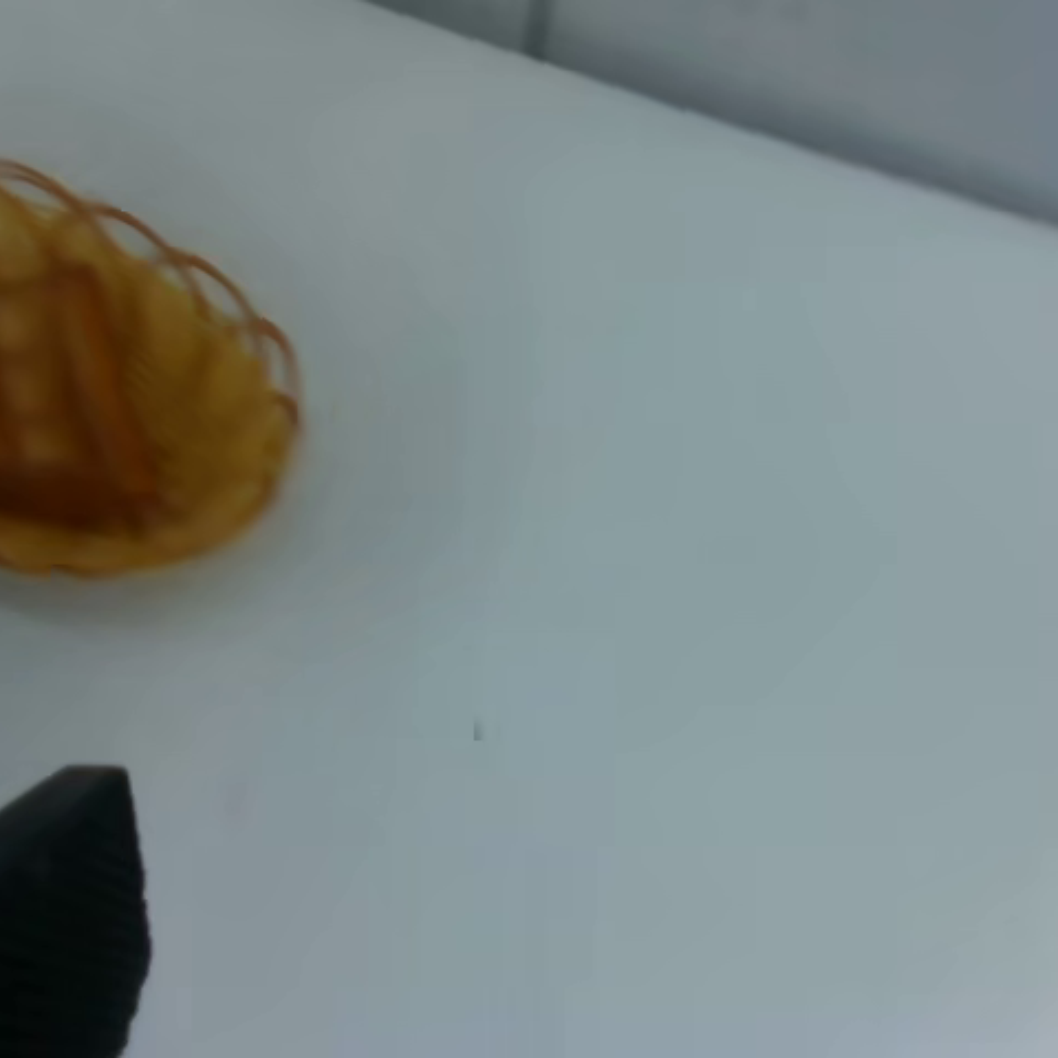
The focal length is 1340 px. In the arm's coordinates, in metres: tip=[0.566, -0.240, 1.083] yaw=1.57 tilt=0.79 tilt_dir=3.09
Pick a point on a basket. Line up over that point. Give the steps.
Basket: pixel (239, 450)
Where the gripper would land: (541, 1024)
Error right in the image ≈ -0.100 m
Error up in the image ≈ 0.171 m
Image right, in the arm's axes = (cos(yaw), sin(yaw)) = (cos(1.57), sin(1.57)) = (0.001, 1.000)
Image up, in the arm's axes = (-sin(yaw), cos(yaw)) = (-1.000, 0.001)
Move = error right * image right + error up * image up = -0.100 * (0.001, 1.000) + 0.171 * (-1.000, 0.001) = (-0.171, -0.100) m
New position = tip + move = (0.566, -0.240) + (-0.171, -0.100) = (0.395, -0.340) m
Length of the move = sqrt((-0.171)^2 + (-0.100)^2) = 0.198 m
Lined up to begin with (within 0.02 m)? 0.198 >= 0.02, so no
